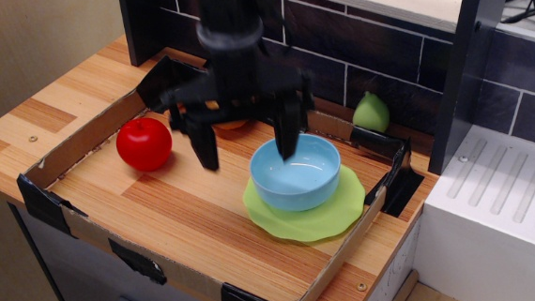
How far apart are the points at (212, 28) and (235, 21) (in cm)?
1.8
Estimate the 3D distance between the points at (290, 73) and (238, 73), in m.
0.042
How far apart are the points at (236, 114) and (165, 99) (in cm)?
4.9
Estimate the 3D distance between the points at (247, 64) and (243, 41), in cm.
2.3
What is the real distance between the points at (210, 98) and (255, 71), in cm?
3.6
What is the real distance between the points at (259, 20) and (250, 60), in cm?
2.5
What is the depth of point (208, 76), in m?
0.391
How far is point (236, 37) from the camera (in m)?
0.340
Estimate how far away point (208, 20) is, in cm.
33.8
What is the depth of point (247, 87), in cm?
37.4
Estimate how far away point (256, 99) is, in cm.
40.2
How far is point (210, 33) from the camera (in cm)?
34.5
